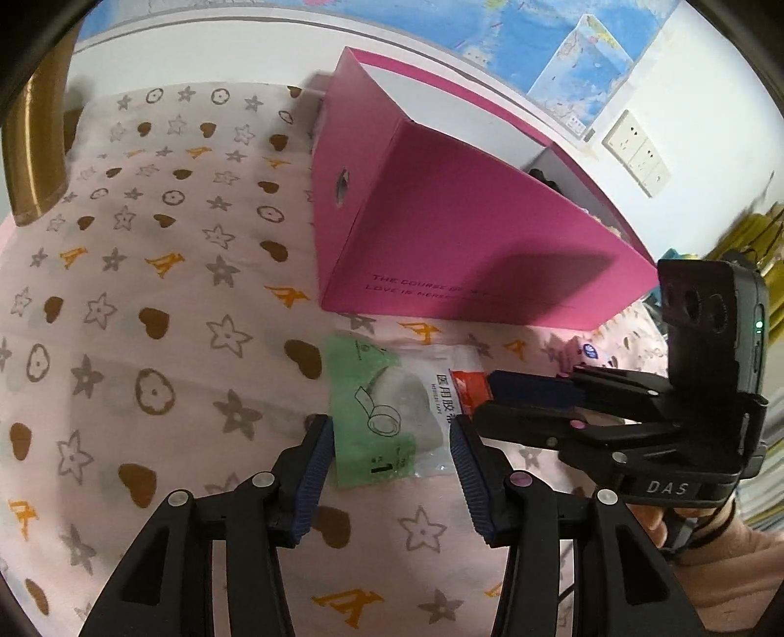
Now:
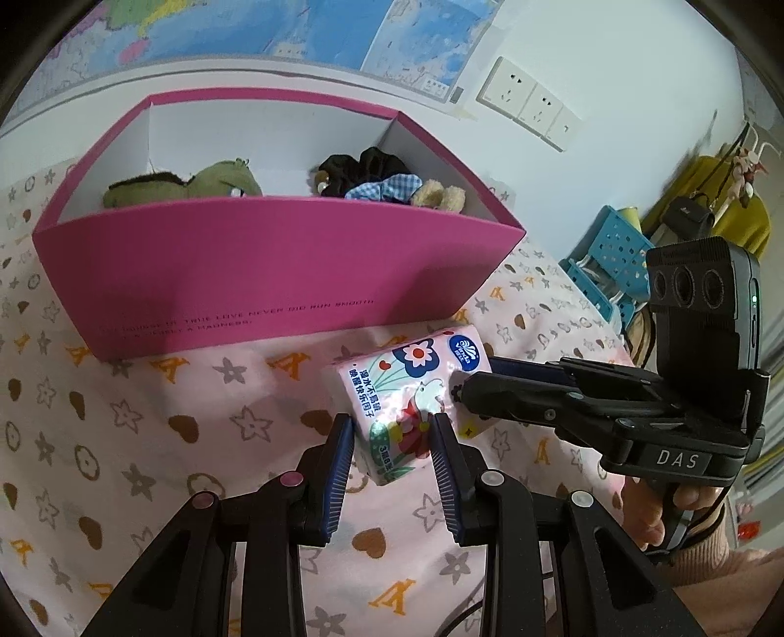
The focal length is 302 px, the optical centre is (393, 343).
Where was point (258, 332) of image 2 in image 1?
[497, 315]
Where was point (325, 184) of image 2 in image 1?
hidden
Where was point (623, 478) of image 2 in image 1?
hidden
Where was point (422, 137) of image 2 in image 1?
[578, 173]
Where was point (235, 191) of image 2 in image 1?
hidden
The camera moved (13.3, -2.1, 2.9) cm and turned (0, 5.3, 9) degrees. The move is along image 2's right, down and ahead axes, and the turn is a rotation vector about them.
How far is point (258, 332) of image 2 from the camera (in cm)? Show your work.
Same point in image 1: (497, 315)
Lens distortion: too large to triangulate
Depth ≈ 17.5 cm
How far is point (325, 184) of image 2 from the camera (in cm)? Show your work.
Same point in image 1: hidden, so can't triangulate
Depth ≈ 28.1 cm
